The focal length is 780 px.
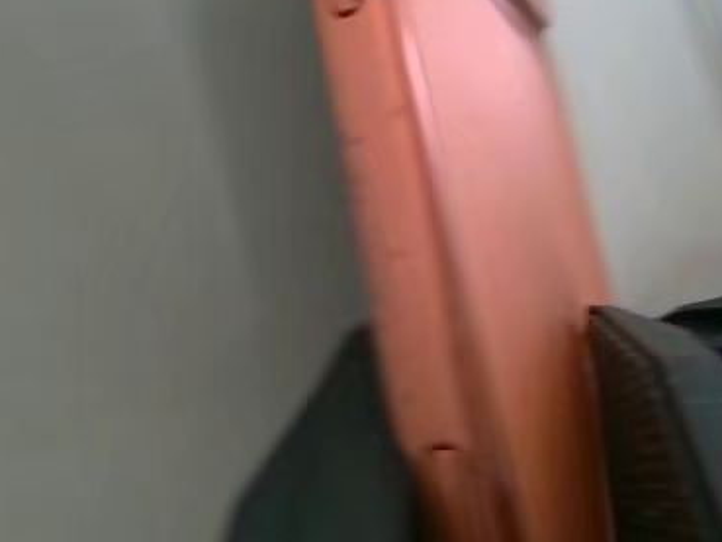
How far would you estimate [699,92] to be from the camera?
20.0cm

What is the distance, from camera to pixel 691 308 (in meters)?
0.13

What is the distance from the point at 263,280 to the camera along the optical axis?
4.03 inches

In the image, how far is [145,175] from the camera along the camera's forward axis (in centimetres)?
9.8

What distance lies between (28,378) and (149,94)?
3.9 cm

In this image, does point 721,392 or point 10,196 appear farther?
point 10,196

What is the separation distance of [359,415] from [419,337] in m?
0.01

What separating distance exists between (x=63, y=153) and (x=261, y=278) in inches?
1.10

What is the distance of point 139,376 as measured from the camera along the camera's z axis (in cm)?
9.1

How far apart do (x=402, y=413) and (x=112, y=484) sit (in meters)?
0.04

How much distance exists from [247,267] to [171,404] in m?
0.02

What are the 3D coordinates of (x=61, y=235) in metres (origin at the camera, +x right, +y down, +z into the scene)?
(-0.034, -0.004, 0.091)

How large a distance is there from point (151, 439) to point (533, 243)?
0.164 ft

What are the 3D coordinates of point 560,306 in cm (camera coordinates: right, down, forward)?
(2.6, 0.5, 9.9)

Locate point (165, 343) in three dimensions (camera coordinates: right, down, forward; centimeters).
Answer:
(-2.3, 0.9, 9.3)

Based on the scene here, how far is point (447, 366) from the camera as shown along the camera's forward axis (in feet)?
0.20

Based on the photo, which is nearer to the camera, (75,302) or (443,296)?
(443,296)

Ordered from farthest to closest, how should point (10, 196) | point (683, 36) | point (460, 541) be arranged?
point (683, 36), point (10, 196), point (460, 541)

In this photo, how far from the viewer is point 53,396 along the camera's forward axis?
8.6 cm

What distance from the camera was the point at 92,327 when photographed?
9.0 cm

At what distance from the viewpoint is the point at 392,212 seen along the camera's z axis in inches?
2.52

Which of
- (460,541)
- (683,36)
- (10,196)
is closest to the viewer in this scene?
(460,541)

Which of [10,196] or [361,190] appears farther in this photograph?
[10,196]
